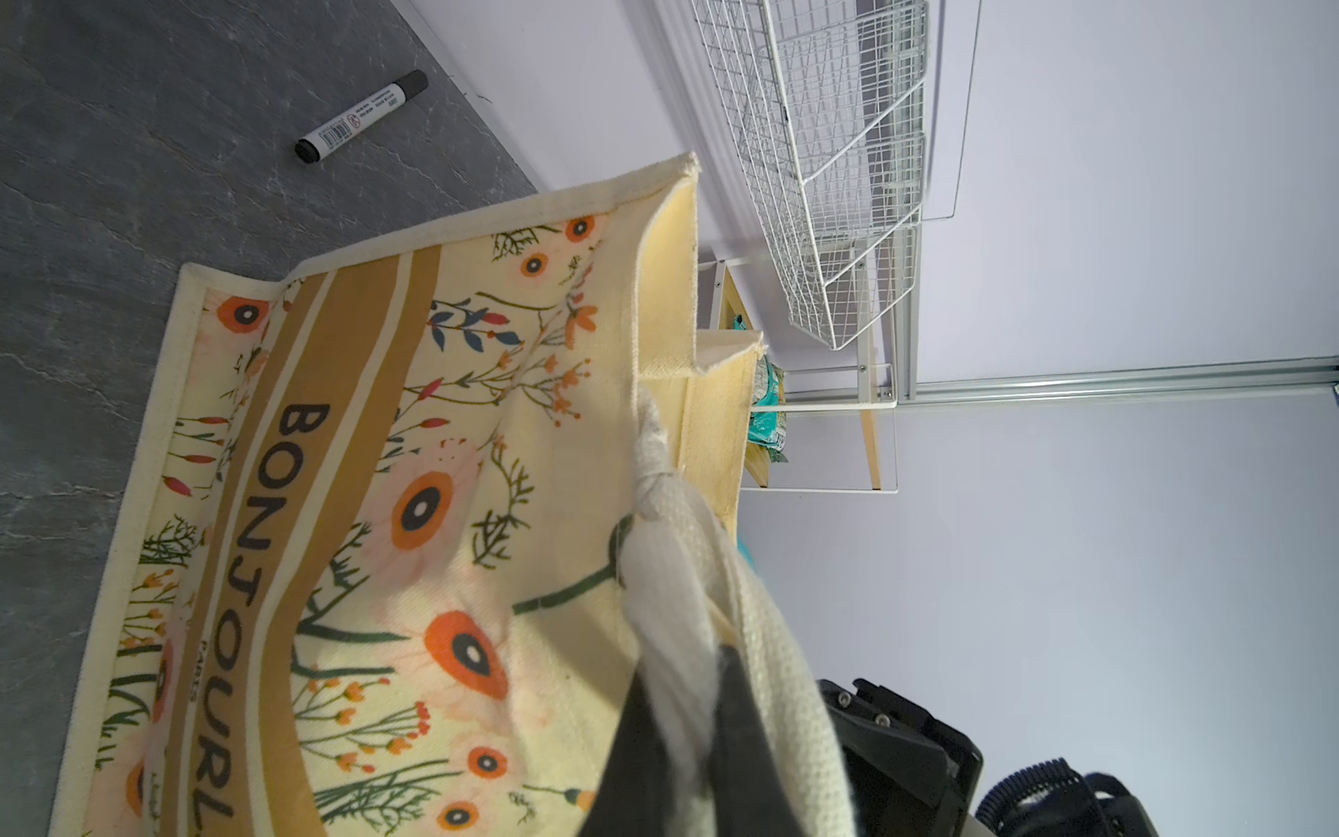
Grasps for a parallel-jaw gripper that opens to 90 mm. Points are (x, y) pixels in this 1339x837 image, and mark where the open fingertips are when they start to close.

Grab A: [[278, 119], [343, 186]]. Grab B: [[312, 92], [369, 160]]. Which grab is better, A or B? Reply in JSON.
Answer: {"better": "B", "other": "off_balance"}

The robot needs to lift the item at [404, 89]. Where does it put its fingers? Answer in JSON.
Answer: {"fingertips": [[347, 85], [384, 137]]}

